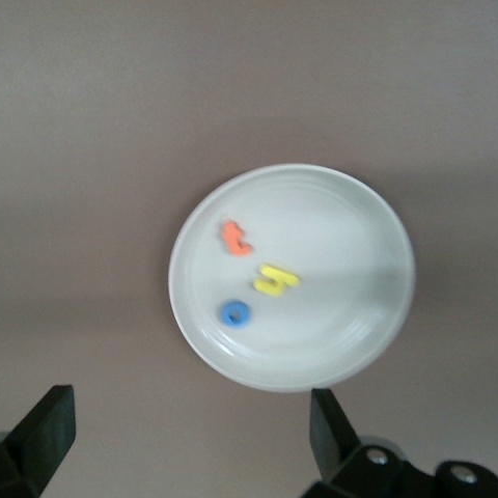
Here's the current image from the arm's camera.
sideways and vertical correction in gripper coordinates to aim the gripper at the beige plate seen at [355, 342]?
right 13.0 cm / down 4.4 cm

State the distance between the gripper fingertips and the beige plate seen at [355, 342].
approx 23.2 cm

